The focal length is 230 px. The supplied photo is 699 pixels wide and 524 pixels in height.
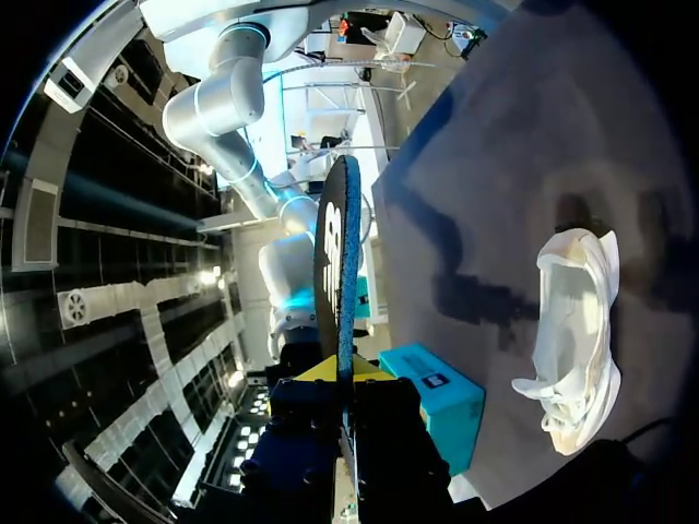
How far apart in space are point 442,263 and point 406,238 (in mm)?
218

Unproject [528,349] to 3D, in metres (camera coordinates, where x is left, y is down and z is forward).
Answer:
(-0.291, 0.133, 0.271)

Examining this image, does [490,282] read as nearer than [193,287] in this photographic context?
Yes

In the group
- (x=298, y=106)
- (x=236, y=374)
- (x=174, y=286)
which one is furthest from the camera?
(x=236, y=374)

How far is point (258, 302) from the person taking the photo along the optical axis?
7.28 metres

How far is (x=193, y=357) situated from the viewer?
5.14m

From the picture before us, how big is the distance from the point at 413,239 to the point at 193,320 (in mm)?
7217

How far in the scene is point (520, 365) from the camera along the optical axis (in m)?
0.28

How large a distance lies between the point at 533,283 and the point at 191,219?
7363 millimetres

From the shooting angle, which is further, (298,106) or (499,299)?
(298,106)

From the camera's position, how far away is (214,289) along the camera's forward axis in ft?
23.32

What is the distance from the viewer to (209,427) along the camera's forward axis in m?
4.78

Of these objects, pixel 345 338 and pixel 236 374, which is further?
pixel 236 374

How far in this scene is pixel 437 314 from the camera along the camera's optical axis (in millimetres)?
582

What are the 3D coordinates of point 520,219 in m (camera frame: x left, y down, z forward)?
(-0.264, -0.073, 0.276)

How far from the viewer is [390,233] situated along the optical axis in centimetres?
86.8

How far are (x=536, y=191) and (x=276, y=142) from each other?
191.9 centimetres

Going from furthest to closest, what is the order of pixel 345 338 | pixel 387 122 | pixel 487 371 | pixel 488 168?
pixel 387 122
pixel 487 371
pixel 488 168
pixel 345 338

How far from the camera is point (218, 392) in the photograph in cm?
607.4

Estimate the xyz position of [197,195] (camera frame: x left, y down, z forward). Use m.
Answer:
(4.868, -2.317, 6.073)

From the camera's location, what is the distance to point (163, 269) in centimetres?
466.1

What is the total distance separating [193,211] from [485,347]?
25.365 feet

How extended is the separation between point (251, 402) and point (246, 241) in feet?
19.63
